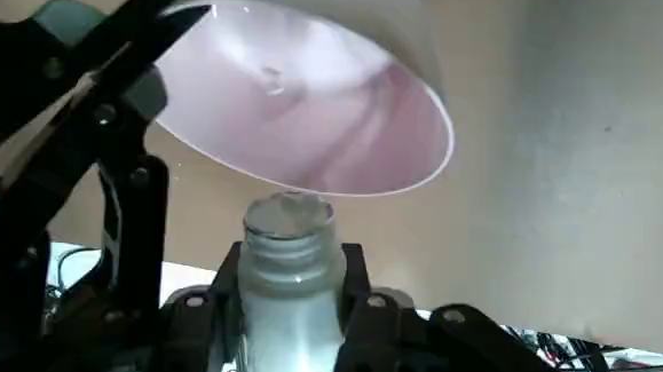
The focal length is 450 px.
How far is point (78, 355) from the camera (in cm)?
9.0
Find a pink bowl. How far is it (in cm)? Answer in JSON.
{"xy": [304, 99], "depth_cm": 20.7}
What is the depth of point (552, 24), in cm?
31.6
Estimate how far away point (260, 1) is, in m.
0.106
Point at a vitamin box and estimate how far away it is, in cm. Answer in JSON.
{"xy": [286, 279], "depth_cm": 11.7}
